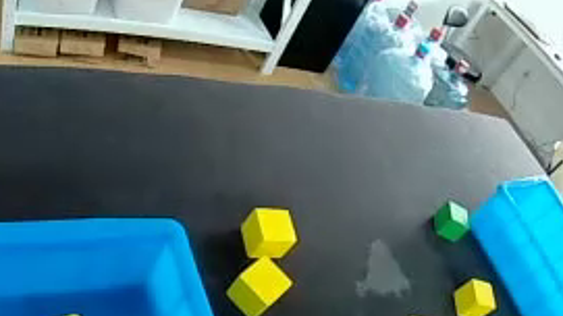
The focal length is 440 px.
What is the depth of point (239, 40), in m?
1.713
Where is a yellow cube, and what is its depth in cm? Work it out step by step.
Location: (260, 281)
Endpoints: (238, 307), (277, 269)
Span in the image = √((277 - 238)² + (307 - 269)²) = 54 px
Physical span ≈ 3.9 cm
Depth = focal length × physical span / span in the image = 440 × 3.9 / 54 = 31.8 cm
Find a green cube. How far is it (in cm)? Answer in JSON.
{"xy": [451, 219], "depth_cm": 44.5}
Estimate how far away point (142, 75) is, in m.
0.440
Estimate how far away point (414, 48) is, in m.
1.764
